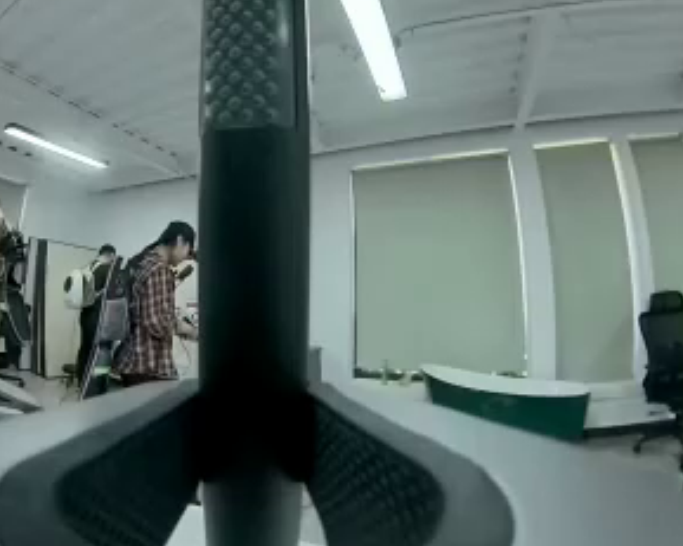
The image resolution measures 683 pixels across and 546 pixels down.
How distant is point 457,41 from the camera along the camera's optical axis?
248.1 cm

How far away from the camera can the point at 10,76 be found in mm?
1910

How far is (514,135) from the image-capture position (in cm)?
362.6

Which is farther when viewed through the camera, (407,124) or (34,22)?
(407,124)

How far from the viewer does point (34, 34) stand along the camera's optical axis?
1.624 meters

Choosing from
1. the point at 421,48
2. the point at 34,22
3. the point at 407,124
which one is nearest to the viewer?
the point at 34,22

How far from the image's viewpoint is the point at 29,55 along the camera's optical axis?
71.15 inches

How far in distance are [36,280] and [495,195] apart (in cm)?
565.1

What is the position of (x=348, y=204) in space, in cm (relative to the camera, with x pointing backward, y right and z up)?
(-399.4, 9.3, 75.9)

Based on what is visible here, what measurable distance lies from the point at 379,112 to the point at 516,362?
2889mm

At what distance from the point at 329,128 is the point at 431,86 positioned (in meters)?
1.212

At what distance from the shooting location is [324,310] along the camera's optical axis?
3.978m

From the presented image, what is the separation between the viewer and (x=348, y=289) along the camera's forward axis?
12.950ft

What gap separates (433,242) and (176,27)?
316.6 centimetres

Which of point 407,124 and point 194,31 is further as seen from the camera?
point 407,124

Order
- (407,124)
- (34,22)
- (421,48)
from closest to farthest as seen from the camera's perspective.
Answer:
(34,22), (421,48), (407,124)

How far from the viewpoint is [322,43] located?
7.897 feet

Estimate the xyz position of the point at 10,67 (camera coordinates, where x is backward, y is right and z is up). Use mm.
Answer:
(-1862, -2778, 1693)

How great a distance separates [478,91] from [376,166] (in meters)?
1.340

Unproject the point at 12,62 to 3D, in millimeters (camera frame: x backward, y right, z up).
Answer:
(-1817, -2695, 1697)

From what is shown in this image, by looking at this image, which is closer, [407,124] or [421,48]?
[421,48]

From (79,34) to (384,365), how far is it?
4141mm

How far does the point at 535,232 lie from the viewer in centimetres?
354.6
